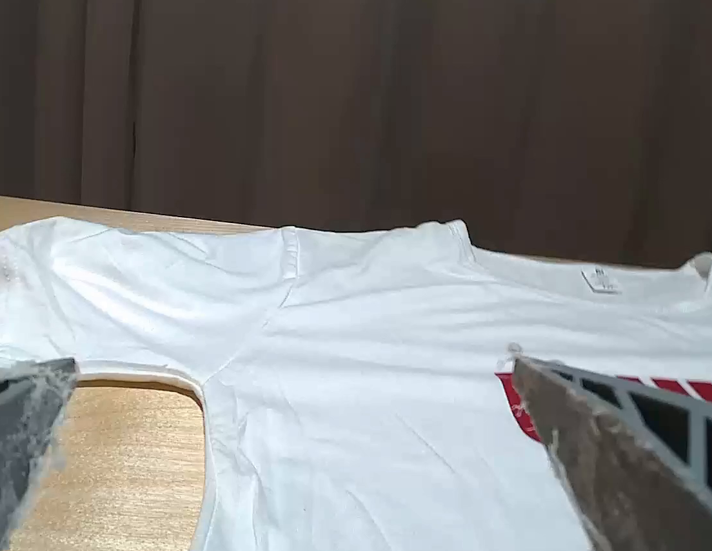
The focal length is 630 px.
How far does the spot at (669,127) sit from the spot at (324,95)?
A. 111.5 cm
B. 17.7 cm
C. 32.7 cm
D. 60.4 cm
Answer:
D
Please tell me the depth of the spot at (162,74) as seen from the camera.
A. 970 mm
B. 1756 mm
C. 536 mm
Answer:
A
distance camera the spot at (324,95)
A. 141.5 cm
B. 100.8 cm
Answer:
B
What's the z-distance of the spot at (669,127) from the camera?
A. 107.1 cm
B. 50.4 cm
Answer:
A
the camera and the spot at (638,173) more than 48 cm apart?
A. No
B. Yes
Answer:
B
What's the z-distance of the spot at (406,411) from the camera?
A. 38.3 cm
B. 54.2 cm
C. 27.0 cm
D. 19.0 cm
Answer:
C
